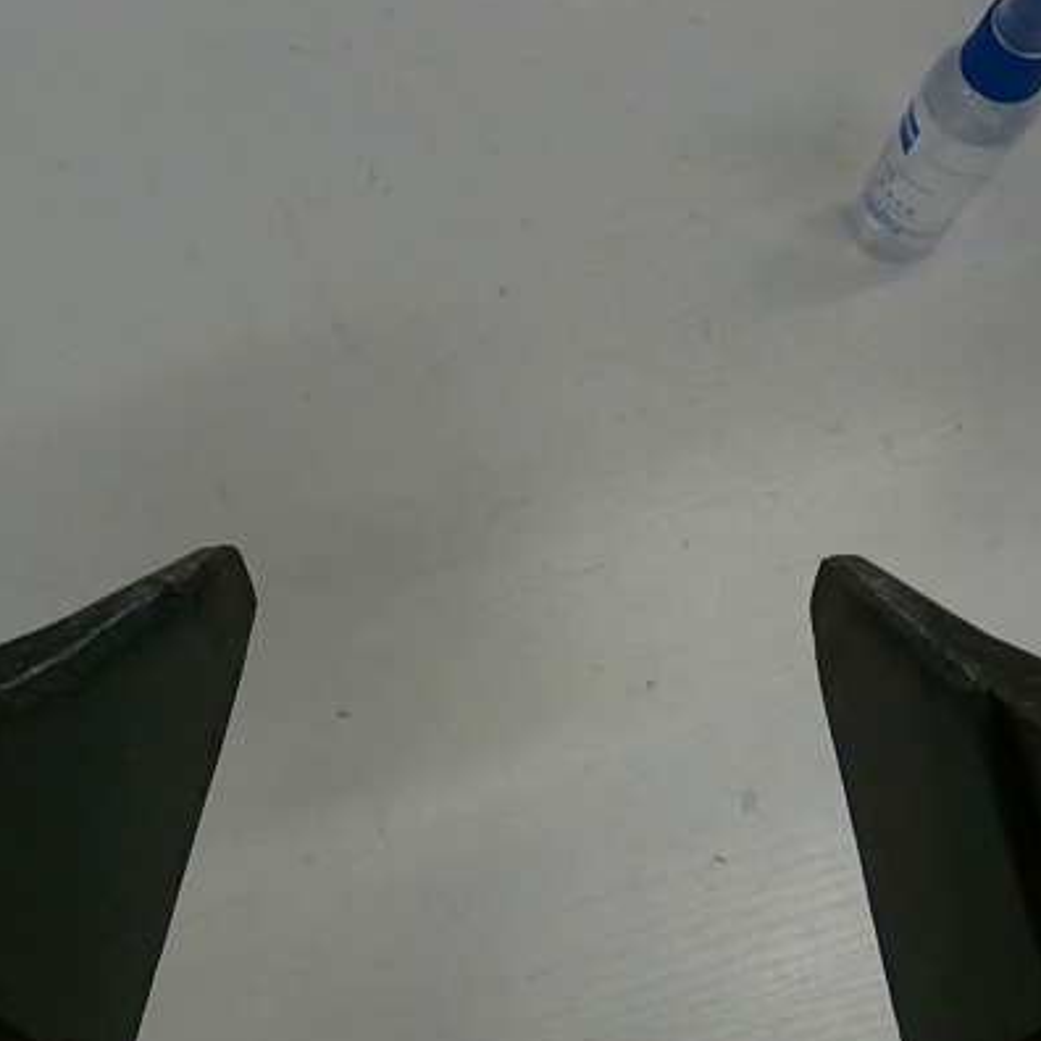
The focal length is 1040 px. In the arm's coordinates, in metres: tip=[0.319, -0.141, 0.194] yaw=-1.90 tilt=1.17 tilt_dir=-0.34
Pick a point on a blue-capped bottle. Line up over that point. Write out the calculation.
Blue-capped bottle: pixel (979, 101)
Where the gripper would land: (532, 677)
Offset right in the picture ~ 0.116 m
Offset up in the picture ~ 0.141 m
Picture right, in the arm's axes = (cos(yaw), sin(yaw)) = (cos(-1.90), sin(-1.90)) = (-0.323, -0.946)
Picture up, in the arm's axes = (-sin(yaw), cos(yaw)) = (0.946, -0.323)
Move = offset right * picture right + offset up * picture up = 0.116 * (-0.323, -0.946) + 0.141 * (0.946, -0.323) = (0.096, -0.155) m
Target = tip + move = (0.319, -0.141) + (0.096, -0.155) = (0.415, -0.296) m
Distance to move = sqrt(0.096**2 + (-0.155)**2) = 0.182 m
Already lined up (within 0.02 m)? 0.182 >= 0.02, so no
